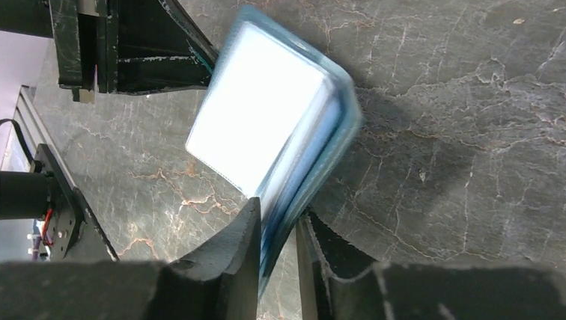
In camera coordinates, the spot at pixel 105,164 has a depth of 36.7 cm.
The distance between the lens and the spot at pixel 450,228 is 14.4 cm.
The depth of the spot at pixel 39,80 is 55.7 cm.
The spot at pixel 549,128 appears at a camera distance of 12.6 cm.
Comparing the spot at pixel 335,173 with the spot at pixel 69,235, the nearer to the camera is the spot at pixel 335,173.
